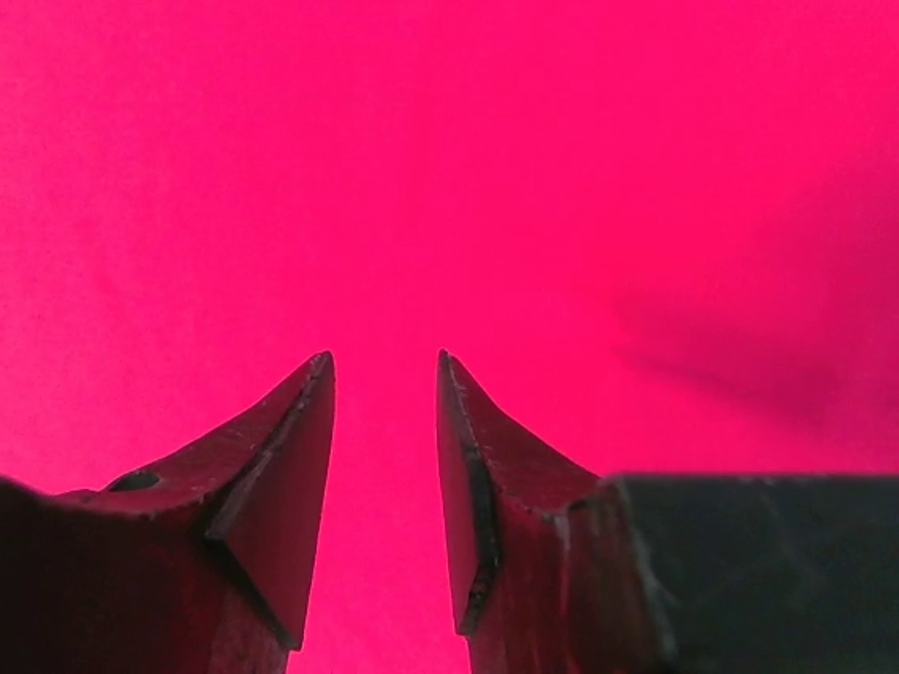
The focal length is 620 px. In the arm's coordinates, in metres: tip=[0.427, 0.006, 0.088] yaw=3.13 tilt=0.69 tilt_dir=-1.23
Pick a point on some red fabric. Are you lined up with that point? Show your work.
Red fabric: at (580, 152)
Where the gripper would land if lowered vertically: (446, 301)
Offset right in the image: about 0.041 m
Offset up in the image: about 0.049 m
Image right, in the arm's axes = (cos(yaw), sin(yaw)) = (cos(3.13), sin(3.13)) = (-1.000, 0.012)
Image up, in the arm's axes = (-sin(yaw), cos(yaw)) = (-0.012, -1.000)
Move = offset right * image right + offset up * image up = 0.041 * (-1.000, 0.012) + 0.049 * (-0.012, -1.000) = (-0.042, -0.049) m
Target = tip + move = (0.427, 0.006) + (-0.042, -0.049) = (0.385, -0.043) m
Length of the move = sqrt((-0.042)^2 + (-0.049)^2) = 0.065 m
Lined up (within 0.02 m)? 0.065 >= 0.02, so no
